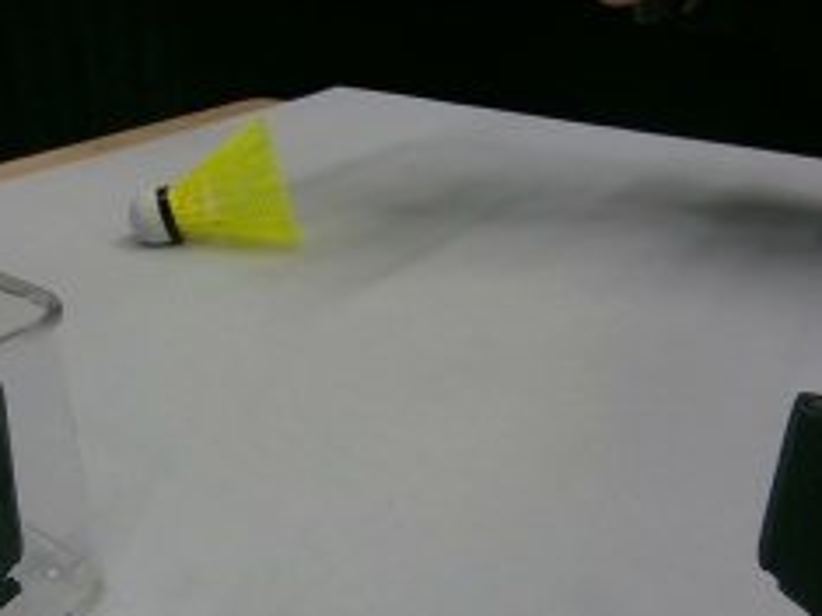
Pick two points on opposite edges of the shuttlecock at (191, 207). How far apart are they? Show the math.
Physical span ≈ 7.9 cm
Endpoints: (131, 226), (281, 180)
Span in the image = √((281 - 131)² + (226 - 180)²) = 157 px
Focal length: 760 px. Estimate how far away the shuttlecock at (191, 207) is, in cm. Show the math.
Depth = focal length × physical span / span in the image = 760 × 7.9 / 157 = 38.2 cm
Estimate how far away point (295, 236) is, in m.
0.388
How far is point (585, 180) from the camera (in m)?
0.488
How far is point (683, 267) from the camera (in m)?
0.374
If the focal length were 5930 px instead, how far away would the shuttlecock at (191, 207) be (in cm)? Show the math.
Depth = focal length × physical span / span in the image = 5930 × 7.9 / 157 = 298.4 cm
